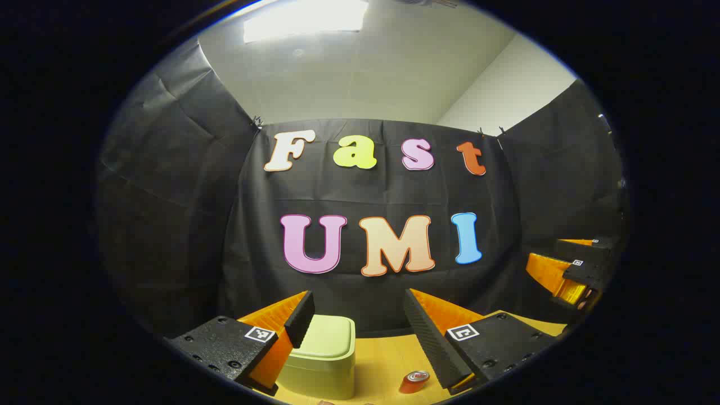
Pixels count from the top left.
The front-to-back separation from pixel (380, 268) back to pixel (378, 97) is 97 cm.
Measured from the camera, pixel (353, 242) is 73 cm away.
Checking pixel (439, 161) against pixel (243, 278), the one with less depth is pixel (243, 278).
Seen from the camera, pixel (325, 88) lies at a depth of 150 cm.
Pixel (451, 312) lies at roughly 9 cm from the camera.
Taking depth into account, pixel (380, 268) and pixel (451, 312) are 65 cm apart.
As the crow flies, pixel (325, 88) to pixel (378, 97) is 61 cm.
